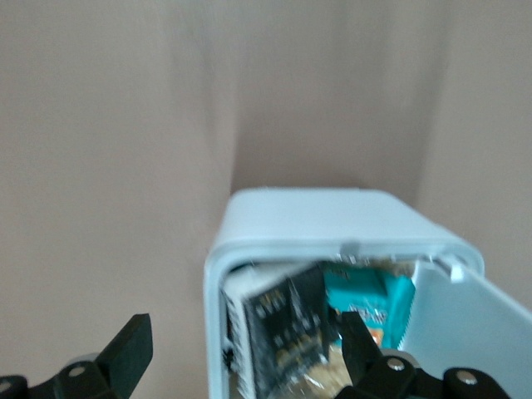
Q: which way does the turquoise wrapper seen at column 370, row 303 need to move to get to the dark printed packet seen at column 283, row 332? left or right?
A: Left
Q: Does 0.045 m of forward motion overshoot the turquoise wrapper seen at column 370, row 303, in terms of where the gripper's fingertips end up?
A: Yes
